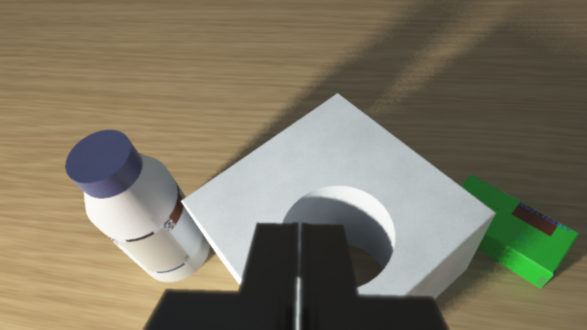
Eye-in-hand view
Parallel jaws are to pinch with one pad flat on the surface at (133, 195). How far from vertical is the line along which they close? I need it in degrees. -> 65
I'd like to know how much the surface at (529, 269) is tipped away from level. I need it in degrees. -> 90
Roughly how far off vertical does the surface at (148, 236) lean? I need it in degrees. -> 1
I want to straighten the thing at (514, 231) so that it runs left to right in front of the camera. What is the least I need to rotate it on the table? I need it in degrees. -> 43
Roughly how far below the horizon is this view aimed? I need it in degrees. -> 54
